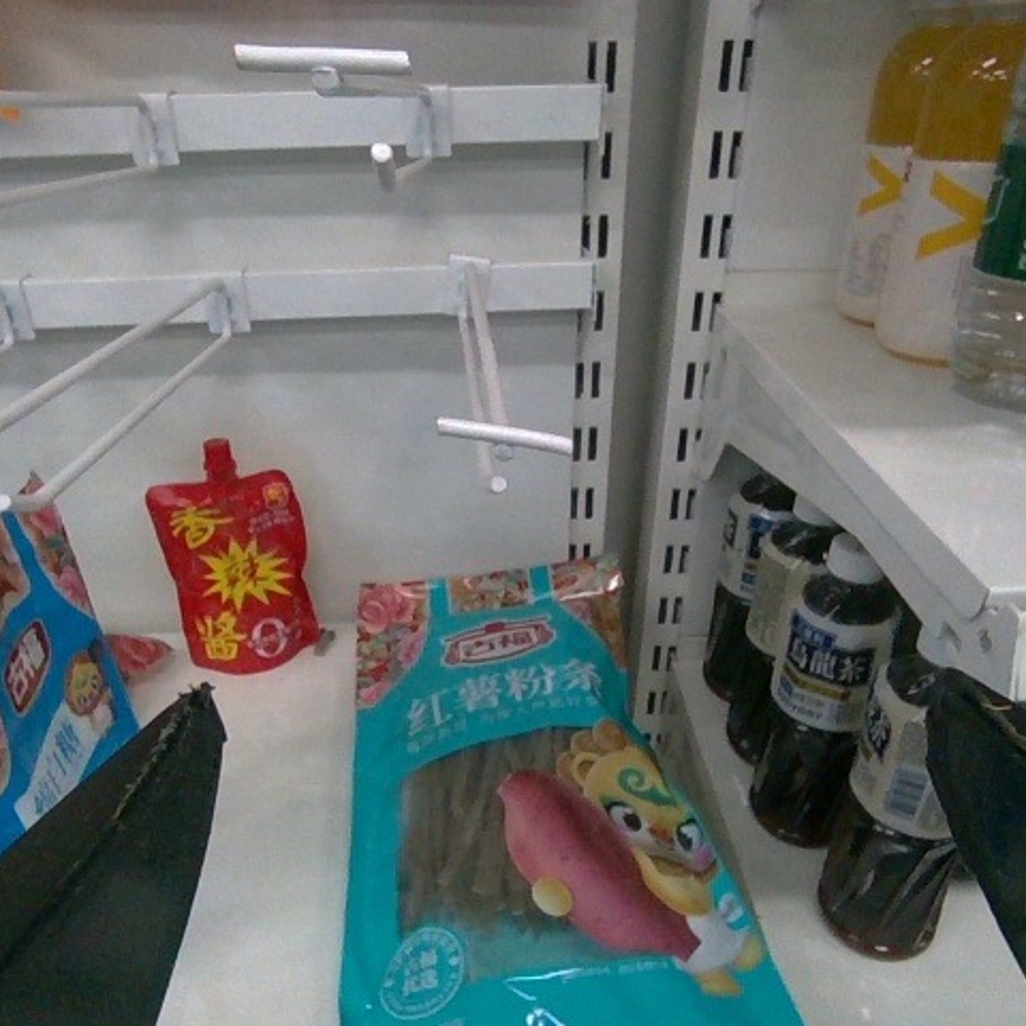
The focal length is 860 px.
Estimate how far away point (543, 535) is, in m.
0.66
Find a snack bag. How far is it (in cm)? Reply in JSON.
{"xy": [537, 881], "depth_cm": 40.9}
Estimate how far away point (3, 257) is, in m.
0.51
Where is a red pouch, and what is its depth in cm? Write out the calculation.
Position in the image: (231, 533)
Edges: (171, 573), (304, 535)
Size in the image = √((304 - 171)² + (573 - 535)²) = 138 px
Physical size ≈ 9.4 cm
Depth = focal length × physical size / size in the image = 860 × 9.4 / 138 = 58.6 cm
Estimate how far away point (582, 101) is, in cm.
48.1
